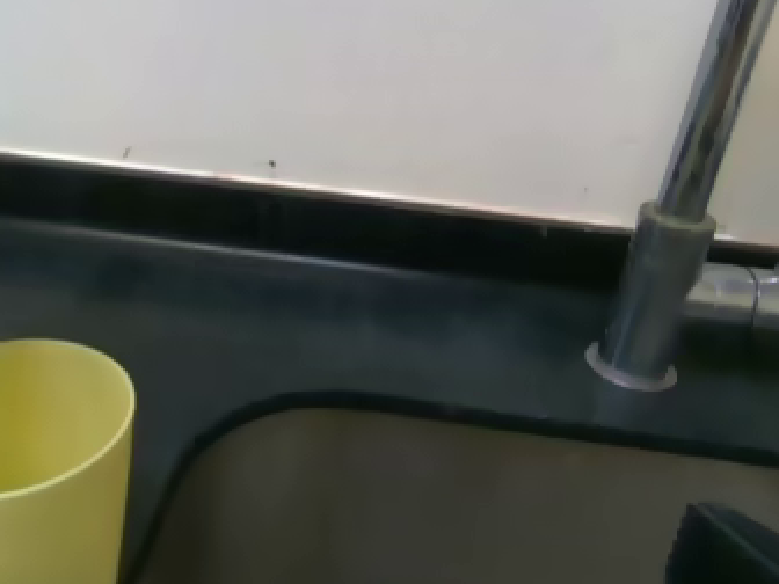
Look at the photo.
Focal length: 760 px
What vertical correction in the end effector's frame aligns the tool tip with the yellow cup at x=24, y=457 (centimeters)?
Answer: down by 12.3
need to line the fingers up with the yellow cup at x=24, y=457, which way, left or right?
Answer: left
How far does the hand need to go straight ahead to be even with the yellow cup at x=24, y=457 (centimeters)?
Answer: 13.7
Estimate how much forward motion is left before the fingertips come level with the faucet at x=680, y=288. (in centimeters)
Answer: 26.1
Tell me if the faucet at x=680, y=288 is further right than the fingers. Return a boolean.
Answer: true
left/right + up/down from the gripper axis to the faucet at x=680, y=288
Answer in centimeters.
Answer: right by 18.6, down by 12.0
